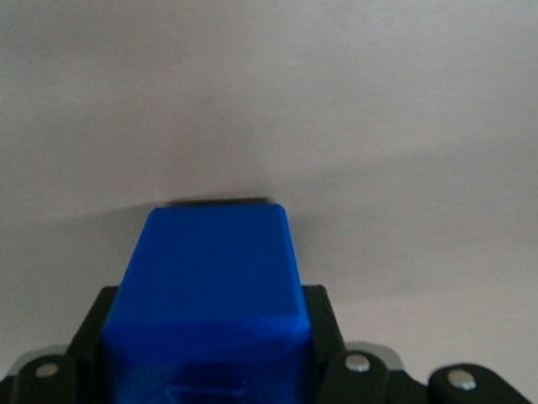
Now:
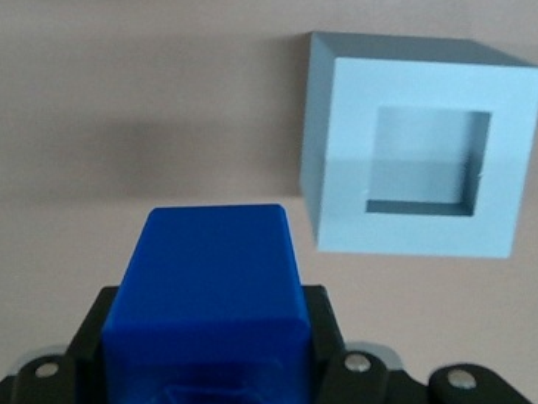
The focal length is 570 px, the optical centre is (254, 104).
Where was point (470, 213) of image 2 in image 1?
out of view
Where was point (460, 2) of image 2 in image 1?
out of view
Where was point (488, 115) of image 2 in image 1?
out of view
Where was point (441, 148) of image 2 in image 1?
out of view
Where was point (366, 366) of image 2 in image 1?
on the gripper
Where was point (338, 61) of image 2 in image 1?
out of view
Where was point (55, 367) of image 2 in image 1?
on the gripper
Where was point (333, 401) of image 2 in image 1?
on the gripper
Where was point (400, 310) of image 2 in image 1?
out of view
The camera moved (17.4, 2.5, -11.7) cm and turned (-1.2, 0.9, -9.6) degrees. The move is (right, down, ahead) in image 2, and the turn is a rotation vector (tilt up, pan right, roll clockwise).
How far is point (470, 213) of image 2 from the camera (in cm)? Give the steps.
Same point in image 1: out of view, so can't triangulate
Estimated depth ≈ 25.7 cm
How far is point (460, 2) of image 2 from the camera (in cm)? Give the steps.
Same point in image 1: out of view, so can't triangulate
Estimated depth ≈ 31.2 cm
